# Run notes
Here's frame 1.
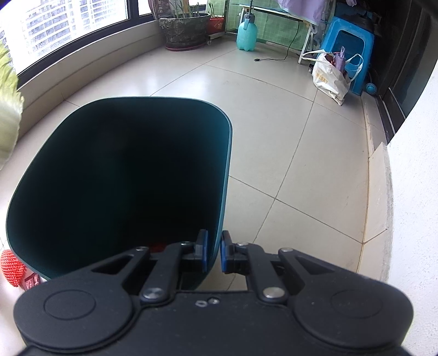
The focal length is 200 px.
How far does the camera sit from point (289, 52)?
1185 mm

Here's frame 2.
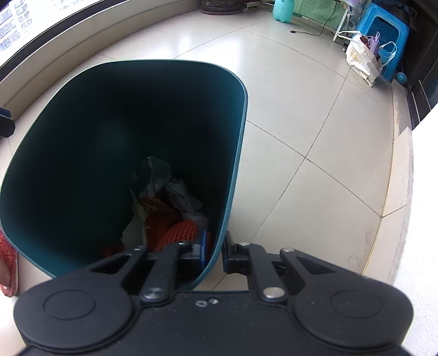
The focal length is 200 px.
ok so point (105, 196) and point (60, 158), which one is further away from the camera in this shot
point (105, 196)

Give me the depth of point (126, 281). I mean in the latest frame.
61 mm

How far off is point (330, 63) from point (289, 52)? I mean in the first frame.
595 mm

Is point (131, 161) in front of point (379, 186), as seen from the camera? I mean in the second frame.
yes

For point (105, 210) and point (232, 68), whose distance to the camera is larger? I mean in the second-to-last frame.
point (232, 68)

